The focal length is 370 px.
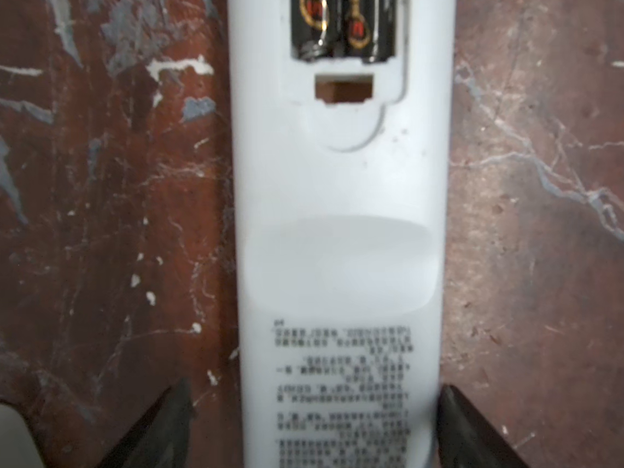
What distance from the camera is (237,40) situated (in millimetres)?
74

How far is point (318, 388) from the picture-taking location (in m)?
0.09

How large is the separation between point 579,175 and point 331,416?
8.7 cm

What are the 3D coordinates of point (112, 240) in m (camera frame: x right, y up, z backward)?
(-0.054, -0.001, -0.100)

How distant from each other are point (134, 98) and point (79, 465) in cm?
10.1

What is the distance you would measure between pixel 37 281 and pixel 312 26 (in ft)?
0.31

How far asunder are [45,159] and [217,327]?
61 mm

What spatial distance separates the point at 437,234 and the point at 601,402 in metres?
0.08

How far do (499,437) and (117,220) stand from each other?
0.331ft

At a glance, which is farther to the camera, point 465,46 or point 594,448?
point 594,448

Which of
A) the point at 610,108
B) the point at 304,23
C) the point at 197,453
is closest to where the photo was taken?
the point at 304,23

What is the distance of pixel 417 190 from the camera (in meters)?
0.08

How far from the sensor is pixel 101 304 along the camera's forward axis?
10.4cm

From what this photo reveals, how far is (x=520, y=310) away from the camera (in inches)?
4.16

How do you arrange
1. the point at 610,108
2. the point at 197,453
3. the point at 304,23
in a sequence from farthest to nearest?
the point at 197,453 → the point at 610,108 → the point at 304,23

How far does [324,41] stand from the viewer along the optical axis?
0.233 feet

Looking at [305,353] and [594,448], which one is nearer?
[305,353]

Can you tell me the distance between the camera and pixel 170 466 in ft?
0.29

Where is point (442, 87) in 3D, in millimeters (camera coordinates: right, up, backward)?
(27, 28, -73)

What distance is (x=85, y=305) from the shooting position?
0.341ft

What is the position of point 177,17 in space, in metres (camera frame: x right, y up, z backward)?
(-0.034, 0.051, -0.087)

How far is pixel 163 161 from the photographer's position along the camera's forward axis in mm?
95

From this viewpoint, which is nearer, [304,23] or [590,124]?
[304,23]
